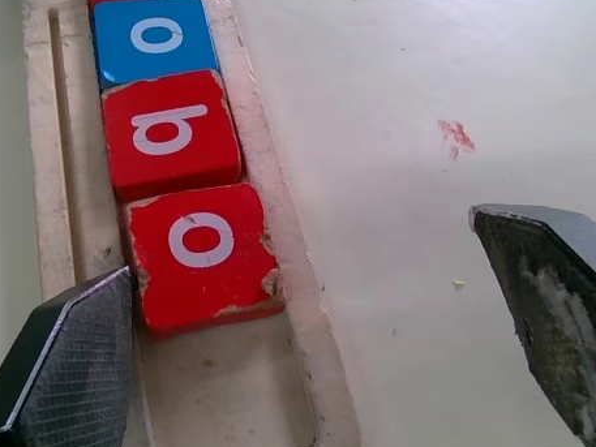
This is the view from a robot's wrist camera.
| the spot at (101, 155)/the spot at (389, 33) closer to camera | the spot at (101, 155) |
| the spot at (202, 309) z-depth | 0.103m |
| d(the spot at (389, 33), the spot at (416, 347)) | 0.103m |
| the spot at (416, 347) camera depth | 0.121m |
